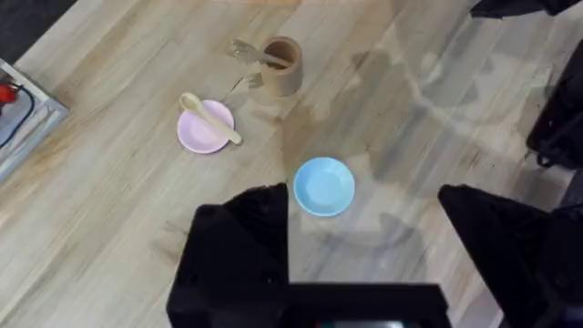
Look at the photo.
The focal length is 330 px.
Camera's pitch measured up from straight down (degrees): 17 degrees
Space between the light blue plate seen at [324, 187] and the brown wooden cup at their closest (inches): 4 inches
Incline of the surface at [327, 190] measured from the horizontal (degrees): 1 degree
